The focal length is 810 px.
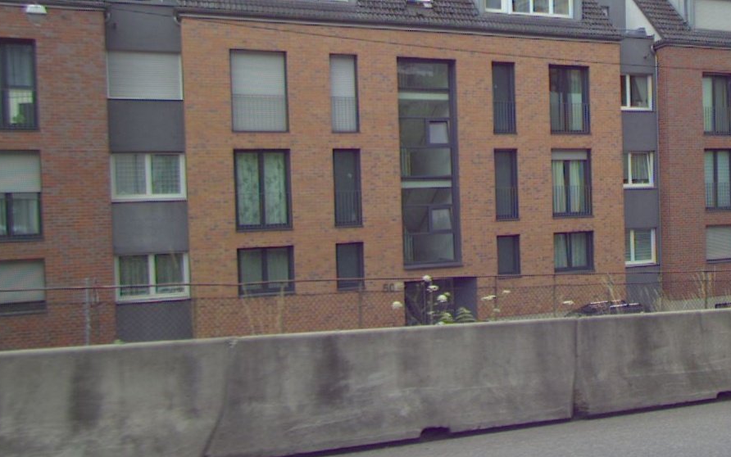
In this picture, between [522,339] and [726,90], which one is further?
[726,90]

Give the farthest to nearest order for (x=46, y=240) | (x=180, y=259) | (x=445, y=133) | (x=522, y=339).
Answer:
(x=445, y=133) > (x=180, y=259) > (x=46, y=240) > (x=522, y=339)

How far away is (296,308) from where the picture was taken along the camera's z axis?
24577 mm

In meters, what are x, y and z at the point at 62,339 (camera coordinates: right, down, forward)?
(-7.89, 2.83, 22.98)

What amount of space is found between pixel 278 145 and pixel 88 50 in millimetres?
5542

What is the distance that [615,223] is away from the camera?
27.6 metres

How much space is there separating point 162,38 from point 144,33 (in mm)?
493

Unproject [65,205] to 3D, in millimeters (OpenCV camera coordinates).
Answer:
(-7767, -586, 22875)

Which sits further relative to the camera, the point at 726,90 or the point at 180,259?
the point at 726,90

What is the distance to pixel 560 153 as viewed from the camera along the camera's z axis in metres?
27.3

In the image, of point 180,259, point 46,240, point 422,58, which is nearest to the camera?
point 46,240

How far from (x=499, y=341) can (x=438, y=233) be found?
21.5 meters

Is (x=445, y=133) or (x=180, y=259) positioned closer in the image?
(x=180, y=259)

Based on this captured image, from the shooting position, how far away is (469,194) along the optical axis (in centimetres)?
2598

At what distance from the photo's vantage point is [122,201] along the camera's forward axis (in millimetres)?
23983

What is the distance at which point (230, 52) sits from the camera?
2417 centimetres

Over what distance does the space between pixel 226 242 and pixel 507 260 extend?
913cm

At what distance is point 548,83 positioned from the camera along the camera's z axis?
27090mm

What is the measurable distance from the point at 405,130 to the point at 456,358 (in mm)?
23179

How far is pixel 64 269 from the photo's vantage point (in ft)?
75.3

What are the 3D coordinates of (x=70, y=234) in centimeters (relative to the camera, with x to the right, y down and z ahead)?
(-766, 16, 2293)

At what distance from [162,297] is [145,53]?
671 cm

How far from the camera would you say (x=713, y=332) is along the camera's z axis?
24.5ft
